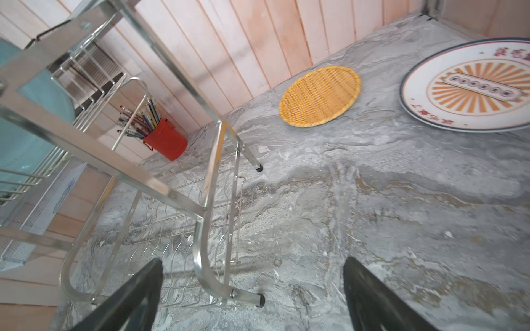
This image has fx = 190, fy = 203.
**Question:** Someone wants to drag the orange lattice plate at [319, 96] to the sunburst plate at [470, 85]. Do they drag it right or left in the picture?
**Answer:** right

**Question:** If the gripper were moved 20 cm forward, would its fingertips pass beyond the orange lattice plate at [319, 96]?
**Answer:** No

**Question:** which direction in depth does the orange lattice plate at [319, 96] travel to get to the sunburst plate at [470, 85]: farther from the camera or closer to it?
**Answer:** closer

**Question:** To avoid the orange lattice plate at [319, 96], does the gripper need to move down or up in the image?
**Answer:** down

